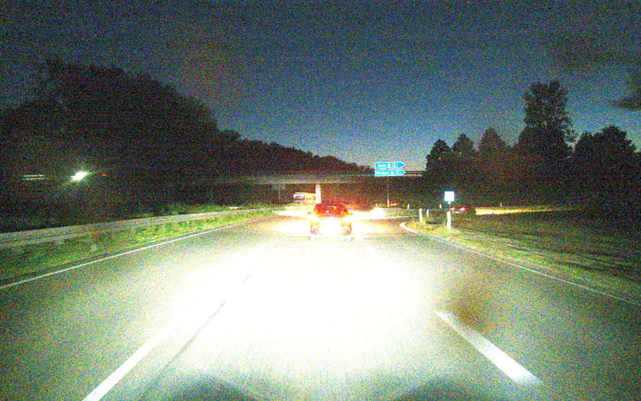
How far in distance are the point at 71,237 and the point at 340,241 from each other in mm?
10135

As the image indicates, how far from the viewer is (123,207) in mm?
62832

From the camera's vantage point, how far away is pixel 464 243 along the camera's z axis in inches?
830

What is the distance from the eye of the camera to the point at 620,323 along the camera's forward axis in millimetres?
7277

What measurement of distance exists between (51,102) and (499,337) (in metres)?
70.3

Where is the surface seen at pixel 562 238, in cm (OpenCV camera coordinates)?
(1102, 165, 2510)

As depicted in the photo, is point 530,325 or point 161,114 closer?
point 530,325

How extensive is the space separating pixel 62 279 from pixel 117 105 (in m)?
53.6

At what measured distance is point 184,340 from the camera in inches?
240

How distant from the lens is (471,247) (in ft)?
64.2

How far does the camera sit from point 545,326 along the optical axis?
276 inches

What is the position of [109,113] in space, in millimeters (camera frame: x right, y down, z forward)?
(-23681, -9346, 62237)

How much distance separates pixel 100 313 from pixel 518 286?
7.41 metres

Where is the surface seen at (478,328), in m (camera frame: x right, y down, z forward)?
(1.99, 1.54, 6.96)

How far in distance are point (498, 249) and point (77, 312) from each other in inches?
524

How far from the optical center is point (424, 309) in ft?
26.6

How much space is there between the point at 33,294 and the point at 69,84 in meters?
69.1

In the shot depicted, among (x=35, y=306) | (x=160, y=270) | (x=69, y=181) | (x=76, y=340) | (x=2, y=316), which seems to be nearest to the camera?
(x=76, y=340)

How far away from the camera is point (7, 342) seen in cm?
587

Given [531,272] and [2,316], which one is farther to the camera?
[531,272]

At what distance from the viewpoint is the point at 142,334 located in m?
6.31

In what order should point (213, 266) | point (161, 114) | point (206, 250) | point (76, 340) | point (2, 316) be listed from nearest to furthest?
point (76, 340), point (2, 316), point (213, 266), point (206, 250), point (161, 114)

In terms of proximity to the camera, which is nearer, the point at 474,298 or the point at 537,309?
the point at 537,309
